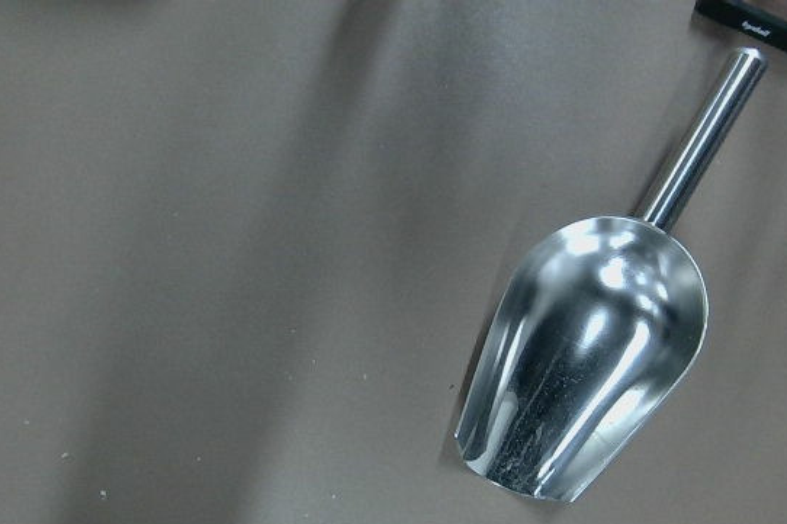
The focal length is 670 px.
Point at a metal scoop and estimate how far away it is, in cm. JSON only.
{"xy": [597, 327], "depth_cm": 33.0}
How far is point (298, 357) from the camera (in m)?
0.34
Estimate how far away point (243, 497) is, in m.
0.34
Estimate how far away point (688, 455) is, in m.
0.36
